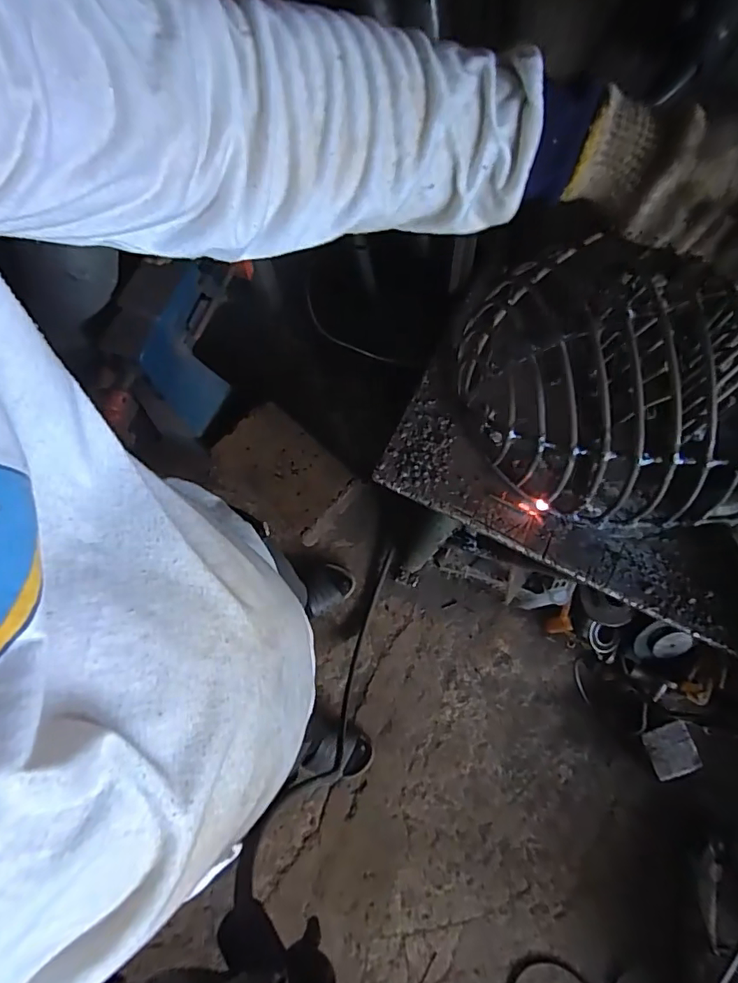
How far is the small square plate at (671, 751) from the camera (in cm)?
109.8
